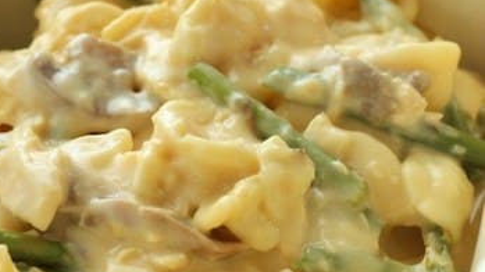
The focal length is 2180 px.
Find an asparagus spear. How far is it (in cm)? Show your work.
Location: (284, 131)
Edges: (193, 65), (367, 197)
Apparent size = √((367 − 193)² + (197 − 65)²) = 218 px
Real size ≈ 5.2 cm
Depth = focal length × real size / apparent size = 2180 × 5.2 / 218 = 52.0 cm
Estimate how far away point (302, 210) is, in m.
0.51
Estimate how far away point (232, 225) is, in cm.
50.5
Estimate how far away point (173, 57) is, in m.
0.54
